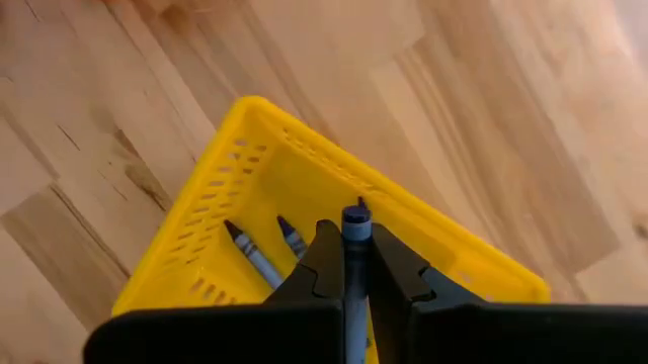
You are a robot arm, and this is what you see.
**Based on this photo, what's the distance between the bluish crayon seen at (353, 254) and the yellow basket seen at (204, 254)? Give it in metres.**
0.130

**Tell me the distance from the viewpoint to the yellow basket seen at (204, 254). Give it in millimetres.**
183

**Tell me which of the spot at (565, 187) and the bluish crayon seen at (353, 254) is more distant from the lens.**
spot at (565, 187)

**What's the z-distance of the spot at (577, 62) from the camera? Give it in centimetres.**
18.6

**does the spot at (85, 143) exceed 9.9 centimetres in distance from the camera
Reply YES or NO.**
YES

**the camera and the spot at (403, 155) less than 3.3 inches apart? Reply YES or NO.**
NO

